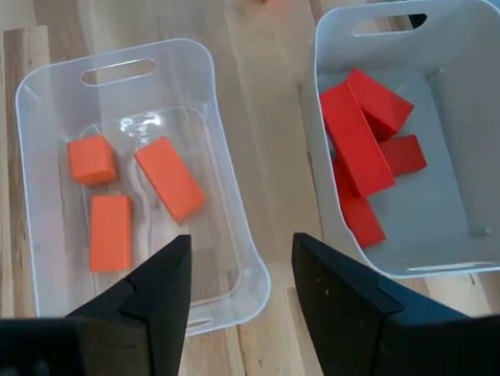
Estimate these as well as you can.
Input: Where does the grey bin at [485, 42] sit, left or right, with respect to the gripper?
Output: Right
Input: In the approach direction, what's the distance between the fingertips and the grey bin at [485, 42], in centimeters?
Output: 18.9cm
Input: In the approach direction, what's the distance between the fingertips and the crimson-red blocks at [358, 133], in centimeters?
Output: 17.4cm
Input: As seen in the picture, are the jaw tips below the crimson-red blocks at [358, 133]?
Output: Yes
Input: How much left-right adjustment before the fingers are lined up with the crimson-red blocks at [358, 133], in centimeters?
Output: Right: 10.5cm
